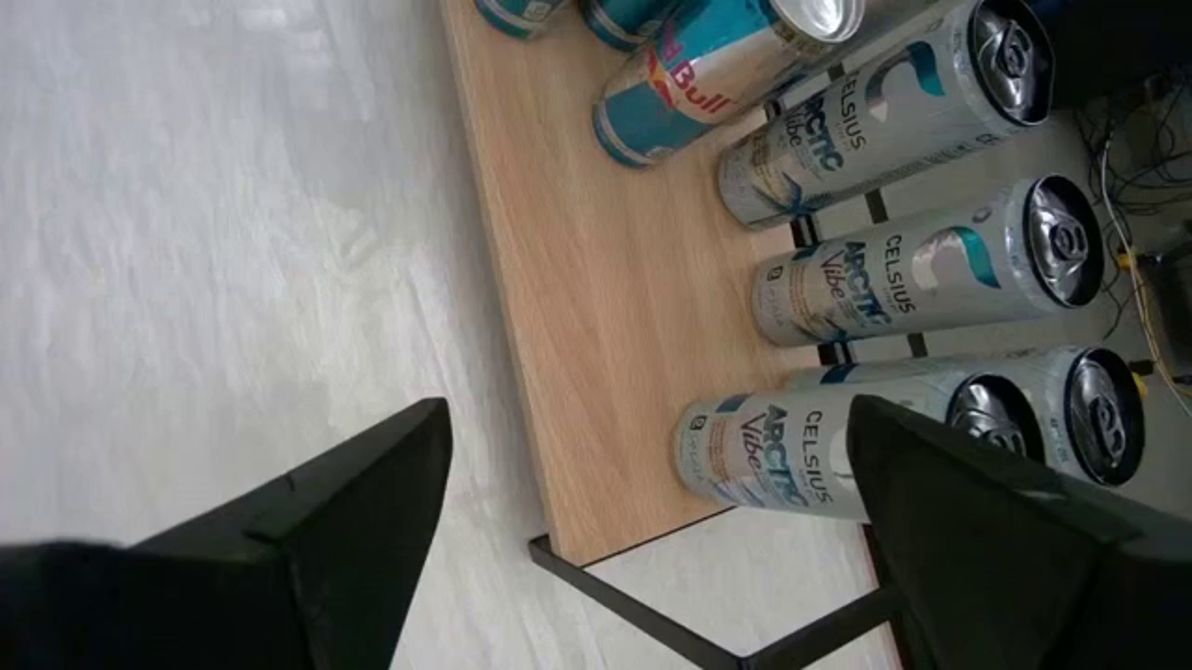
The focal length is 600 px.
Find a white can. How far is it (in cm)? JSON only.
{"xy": [991, 261], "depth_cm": 23.5}
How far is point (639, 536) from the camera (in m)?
0.315
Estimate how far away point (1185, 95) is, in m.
2.116
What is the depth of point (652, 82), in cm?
27.6
